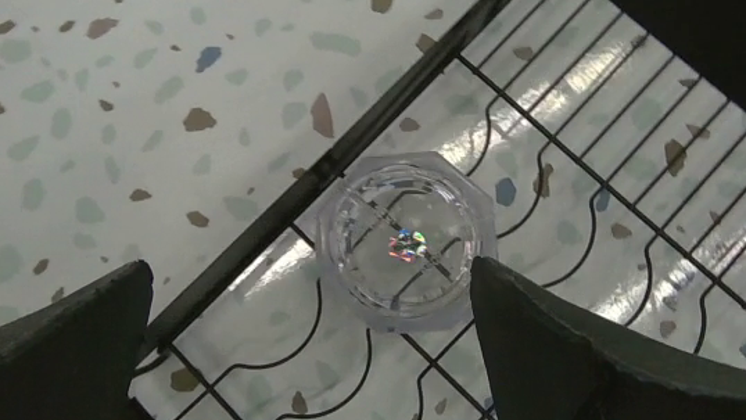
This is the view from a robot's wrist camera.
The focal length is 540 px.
Left or right of the gripper: the dish rack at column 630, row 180? -> Right
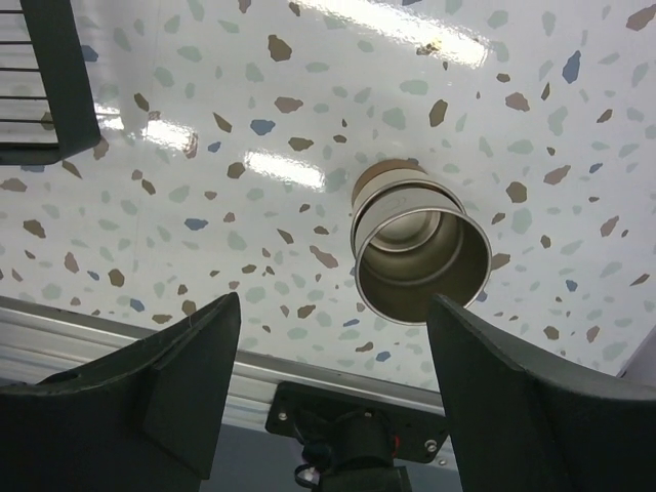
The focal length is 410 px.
Left or right of the gripper: the dish rack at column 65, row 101? -> Left
